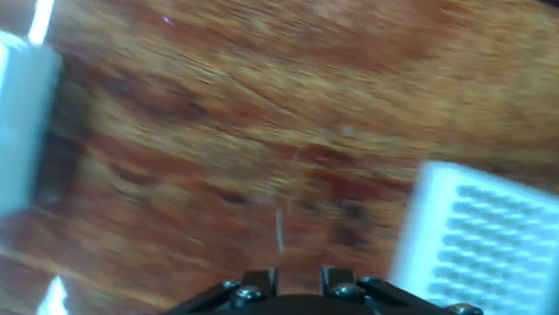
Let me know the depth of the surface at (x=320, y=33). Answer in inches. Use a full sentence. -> In this image, the depth of the surface at (x=320, y=33) is roughly 14.6 inches.
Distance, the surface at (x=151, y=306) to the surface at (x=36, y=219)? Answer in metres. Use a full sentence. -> A string stretched from the surface at (x=151, y=306) to the surface at (x=36, y=219) would measure 0.108 metres.
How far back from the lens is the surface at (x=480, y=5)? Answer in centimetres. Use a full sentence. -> The surface at (x=480, y=5) is at a depth of 35.9 centimetres.
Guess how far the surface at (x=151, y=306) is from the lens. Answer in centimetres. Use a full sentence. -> In camera coordinates, the surface at (x=151, y=306) has a depth of 39.7 centimetres.
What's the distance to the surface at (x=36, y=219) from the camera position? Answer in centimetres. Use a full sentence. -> From the lens, the surface at (x=36, y=219) is about 39.8 centimetres away.
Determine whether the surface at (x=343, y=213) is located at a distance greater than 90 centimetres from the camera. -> no
